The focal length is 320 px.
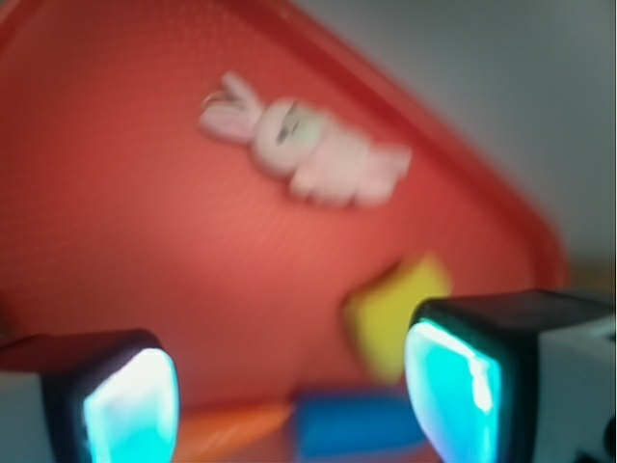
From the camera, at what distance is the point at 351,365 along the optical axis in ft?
0.598

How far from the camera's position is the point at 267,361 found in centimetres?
17.7

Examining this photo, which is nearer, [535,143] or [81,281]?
[81,281]

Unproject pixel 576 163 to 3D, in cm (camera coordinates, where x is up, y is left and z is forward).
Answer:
(5.3, -20.8, 21.5)

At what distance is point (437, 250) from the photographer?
19.6cm

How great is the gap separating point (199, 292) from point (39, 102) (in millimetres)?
140

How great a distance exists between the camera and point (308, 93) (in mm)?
191

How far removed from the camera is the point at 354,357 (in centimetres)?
18.3

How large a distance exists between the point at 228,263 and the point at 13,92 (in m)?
0.157

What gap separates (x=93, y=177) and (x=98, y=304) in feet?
0.226

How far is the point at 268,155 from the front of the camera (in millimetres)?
179

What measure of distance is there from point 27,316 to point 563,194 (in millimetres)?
346

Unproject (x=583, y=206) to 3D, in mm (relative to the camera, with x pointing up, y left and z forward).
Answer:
(21, -212, 213)

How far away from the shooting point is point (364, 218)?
19.1cm

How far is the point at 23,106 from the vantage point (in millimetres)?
163

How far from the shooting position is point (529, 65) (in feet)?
0.702

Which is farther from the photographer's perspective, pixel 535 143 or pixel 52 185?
pixel 535 143

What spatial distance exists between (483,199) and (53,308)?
0.264 meters

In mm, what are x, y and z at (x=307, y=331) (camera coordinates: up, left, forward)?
(-54, -8, 181)

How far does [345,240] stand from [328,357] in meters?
0.068
